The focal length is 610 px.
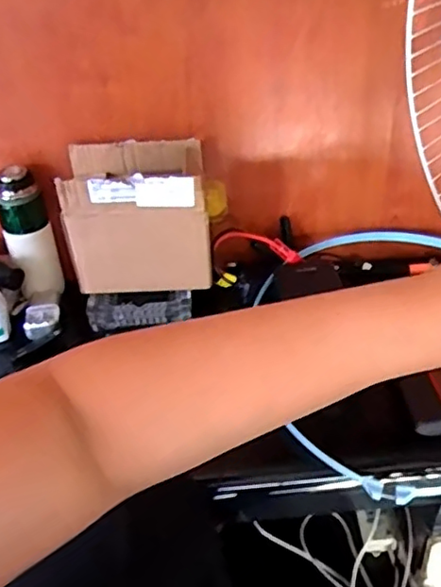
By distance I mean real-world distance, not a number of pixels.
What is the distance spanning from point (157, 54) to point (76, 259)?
0.988 ft

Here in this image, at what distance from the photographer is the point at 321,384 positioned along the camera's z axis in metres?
0.311

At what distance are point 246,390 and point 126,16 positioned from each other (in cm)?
63.4

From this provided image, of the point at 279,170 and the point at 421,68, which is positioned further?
the point at 279,170

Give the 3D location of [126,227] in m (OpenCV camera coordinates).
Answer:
(-0.126, -0.089, 0.826)

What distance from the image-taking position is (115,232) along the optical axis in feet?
2.726

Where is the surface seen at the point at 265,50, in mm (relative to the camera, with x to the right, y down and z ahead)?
(61, -325, 802)

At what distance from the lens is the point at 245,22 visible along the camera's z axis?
78.3cm

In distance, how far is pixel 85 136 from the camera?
2.900 feet

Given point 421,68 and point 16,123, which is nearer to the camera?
point 421,68

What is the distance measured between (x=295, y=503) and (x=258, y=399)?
0.465 metres

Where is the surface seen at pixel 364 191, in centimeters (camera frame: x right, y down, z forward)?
(22.6, -16.0, 92.8)

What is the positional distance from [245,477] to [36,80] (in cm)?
59.0

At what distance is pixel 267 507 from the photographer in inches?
28.65

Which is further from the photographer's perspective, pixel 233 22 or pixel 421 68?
pixel 233 22

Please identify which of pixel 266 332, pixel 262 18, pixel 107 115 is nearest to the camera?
pixel 266 332

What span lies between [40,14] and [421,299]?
67.6 cm

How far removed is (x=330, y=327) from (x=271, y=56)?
23.83 inches

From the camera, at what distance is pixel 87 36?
79.3 cm

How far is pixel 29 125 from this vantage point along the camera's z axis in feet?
2.872

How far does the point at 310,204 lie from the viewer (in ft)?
3.102

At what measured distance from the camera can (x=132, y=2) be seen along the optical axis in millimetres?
768

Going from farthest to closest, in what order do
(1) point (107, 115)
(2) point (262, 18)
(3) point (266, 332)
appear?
(1) point (107, 115) → (2) point (262, 18) → (3) point (266, 332)
